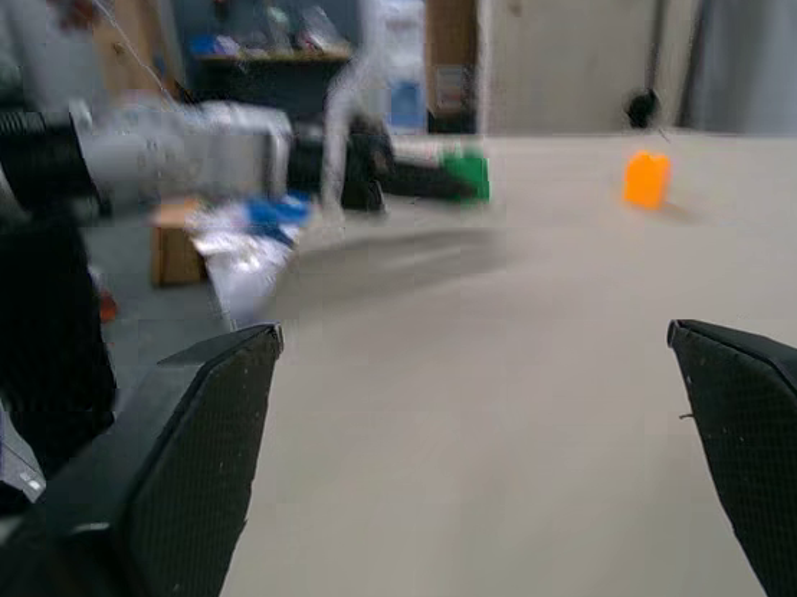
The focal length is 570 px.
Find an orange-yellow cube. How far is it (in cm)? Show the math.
Position in the image: (645, 179)
Edges: (623, 176), (669, 183)
Span in pixels = √((669 - 623)² + (183 - 176)²) = 47 px
Actual span ≈ 4.2 cm
Depth = focal length × actual span / span in pixels = 570 × 4.2 / 47 = 50.9 cm
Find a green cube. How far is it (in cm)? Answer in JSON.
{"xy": [466, 179], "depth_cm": 43.7}
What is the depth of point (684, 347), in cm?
10.1
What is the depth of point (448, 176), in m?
0.43
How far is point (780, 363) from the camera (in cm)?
7.4
